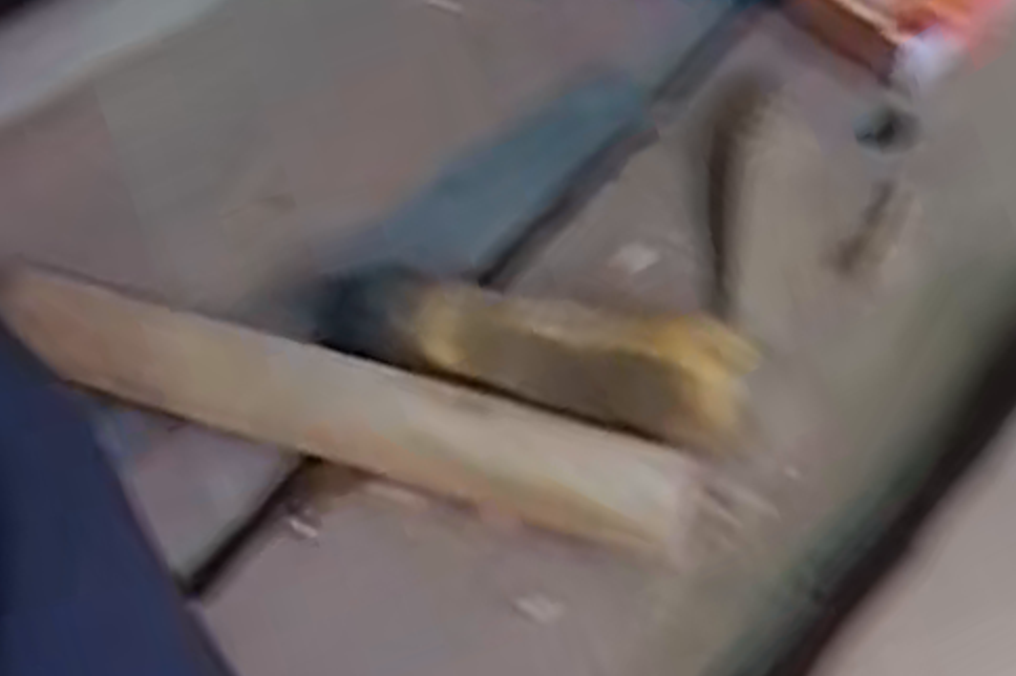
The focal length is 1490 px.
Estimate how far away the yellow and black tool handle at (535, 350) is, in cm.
40.7
